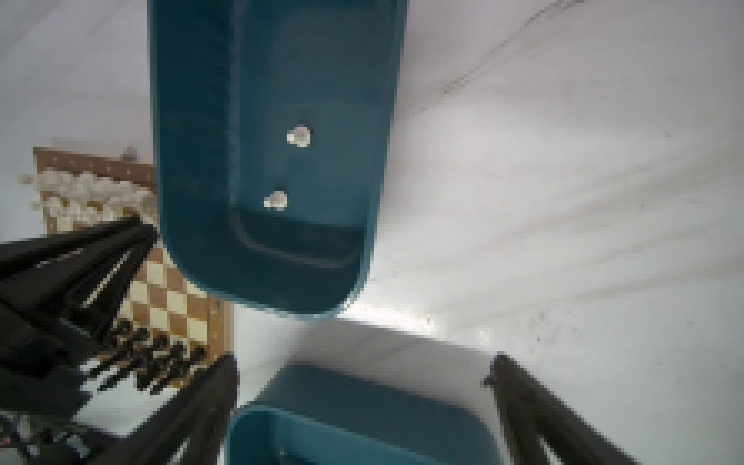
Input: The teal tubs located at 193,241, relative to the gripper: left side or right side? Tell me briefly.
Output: Left.
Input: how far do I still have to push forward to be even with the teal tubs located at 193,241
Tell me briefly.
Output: Estimated 11.6 centimetres.
